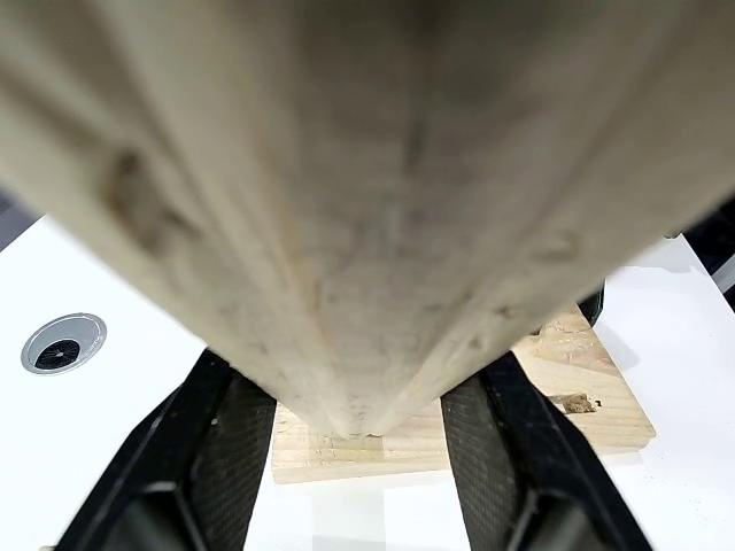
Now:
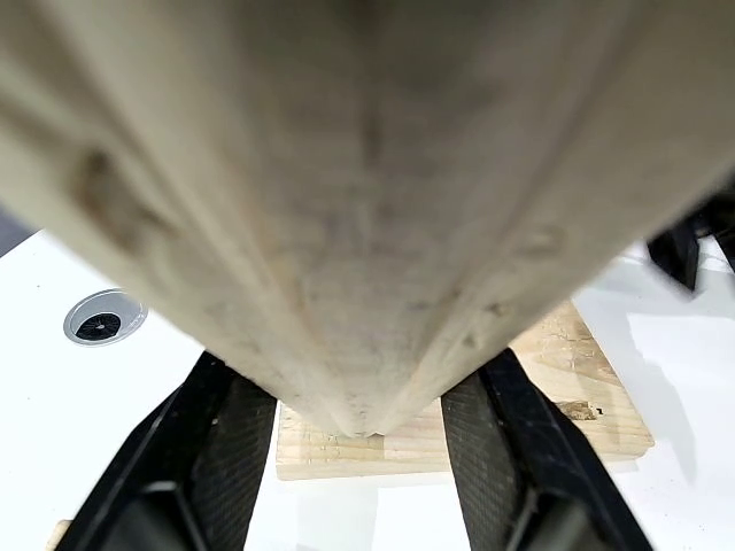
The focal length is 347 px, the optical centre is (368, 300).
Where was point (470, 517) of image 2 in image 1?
on the gripper
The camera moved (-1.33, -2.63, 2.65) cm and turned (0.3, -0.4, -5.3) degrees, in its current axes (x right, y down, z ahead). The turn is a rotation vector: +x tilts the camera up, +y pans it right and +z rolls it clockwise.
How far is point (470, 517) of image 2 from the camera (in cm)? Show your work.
Match in image 1: it moves with the camera, so can't triangulate
Depth by eye ≈ 7.0 cm
